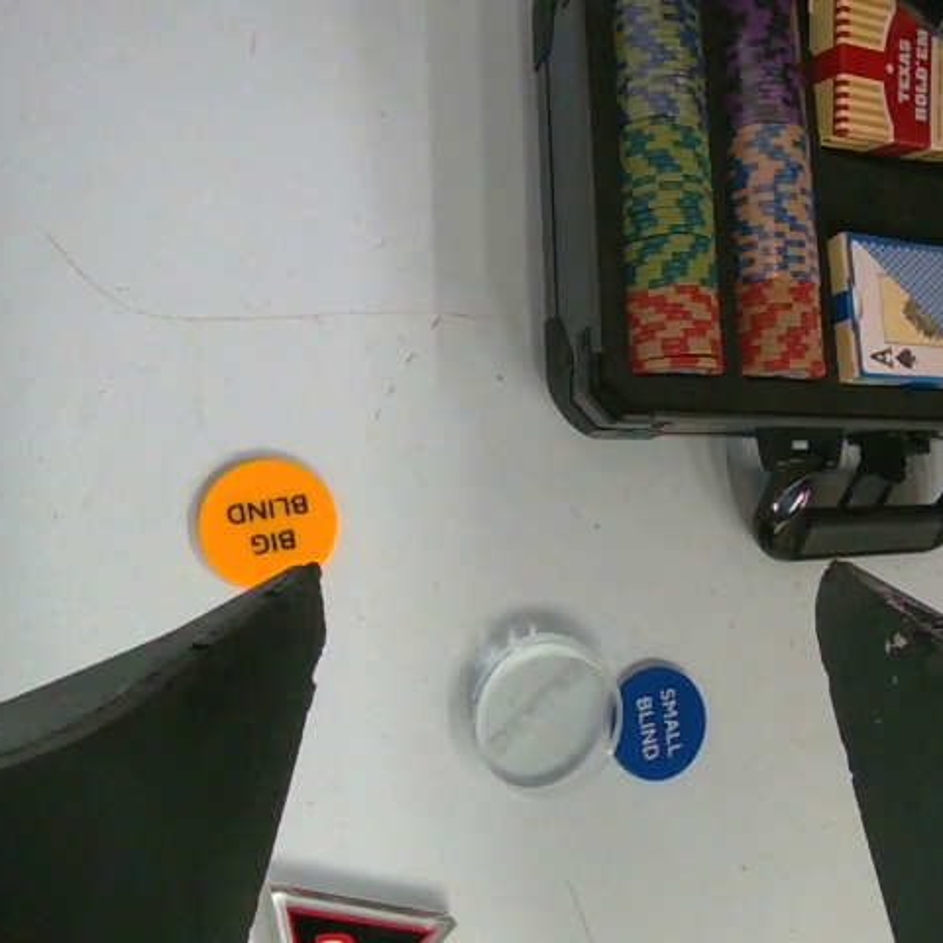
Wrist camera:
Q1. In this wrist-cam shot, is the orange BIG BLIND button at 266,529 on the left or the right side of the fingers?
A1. left

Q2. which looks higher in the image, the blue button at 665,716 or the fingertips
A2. the fingertips

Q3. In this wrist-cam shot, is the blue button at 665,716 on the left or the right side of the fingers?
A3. right

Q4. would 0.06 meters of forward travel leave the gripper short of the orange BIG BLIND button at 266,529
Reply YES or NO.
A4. YES

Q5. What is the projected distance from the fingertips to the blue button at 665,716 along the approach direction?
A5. 0.077 meters

